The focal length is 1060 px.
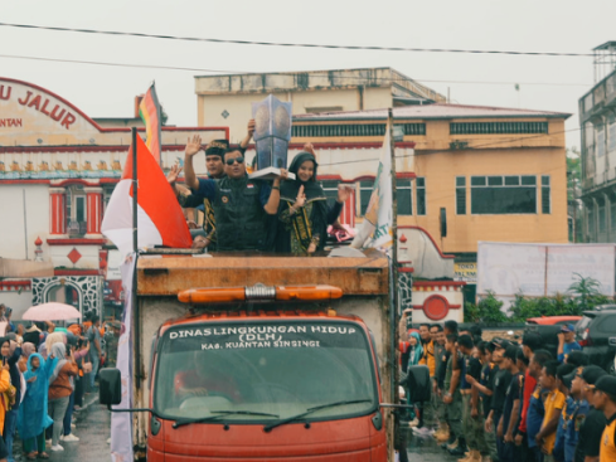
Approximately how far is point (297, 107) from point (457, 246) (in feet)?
37.3

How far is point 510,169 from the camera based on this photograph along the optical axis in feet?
142

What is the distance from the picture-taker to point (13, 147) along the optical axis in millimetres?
37174

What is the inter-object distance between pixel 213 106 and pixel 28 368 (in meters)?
36.2

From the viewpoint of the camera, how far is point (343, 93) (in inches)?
1952

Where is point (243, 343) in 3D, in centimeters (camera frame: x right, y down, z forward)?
(-47, 82, 777)

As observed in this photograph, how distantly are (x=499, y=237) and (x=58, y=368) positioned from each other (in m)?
30.6

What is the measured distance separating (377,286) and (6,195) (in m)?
31.5

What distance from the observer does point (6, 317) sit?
2453 centimetres

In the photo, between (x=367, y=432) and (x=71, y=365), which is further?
(x=71, y=365)

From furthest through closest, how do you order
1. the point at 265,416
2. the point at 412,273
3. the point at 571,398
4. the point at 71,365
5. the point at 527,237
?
the point at 527,237 → the point at 412,273 → the point at 71,365 → the point at 571,398 → the point at 265,416

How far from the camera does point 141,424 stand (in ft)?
26.7

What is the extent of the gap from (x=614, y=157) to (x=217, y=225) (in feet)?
128

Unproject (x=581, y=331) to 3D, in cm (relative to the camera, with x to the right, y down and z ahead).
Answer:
(614, 227, 2431)

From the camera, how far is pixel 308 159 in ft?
34.0

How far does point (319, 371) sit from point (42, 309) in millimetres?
15399

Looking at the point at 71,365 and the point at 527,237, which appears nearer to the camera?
the point at 71,365

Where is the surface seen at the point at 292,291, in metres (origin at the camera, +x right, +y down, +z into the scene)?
(-0.12, 0.45, 8.00)

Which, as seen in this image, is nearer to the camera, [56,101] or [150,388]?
[150,388]

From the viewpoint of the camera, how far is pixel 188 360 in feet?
25.3

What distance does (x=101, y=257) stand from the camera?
37002 mm

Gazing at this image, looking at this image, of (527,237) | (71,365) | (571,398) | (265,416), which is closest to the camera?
(265,416)

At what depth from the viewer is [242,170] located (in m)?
10.1
